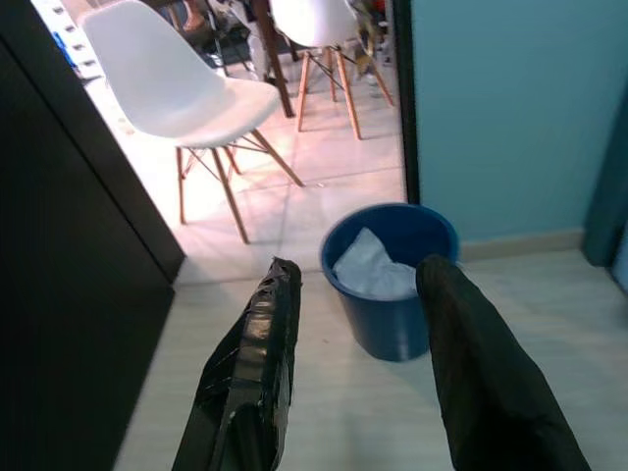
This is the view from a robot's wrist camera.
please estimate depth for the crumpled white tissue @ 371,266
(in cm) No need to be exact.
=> Around 94 cm.
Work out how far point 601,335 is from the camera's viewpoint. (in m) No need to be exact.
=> Around 0.90 m.
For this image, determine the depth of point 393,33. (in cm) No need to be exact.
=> Around 80 cm.
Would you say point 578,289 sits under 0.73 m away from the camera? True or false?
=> False.
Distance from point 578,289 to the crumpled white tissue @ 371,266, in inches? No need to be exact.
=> Around 21 in.
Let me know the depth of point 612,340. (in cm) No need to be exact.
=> Around 89 cm.
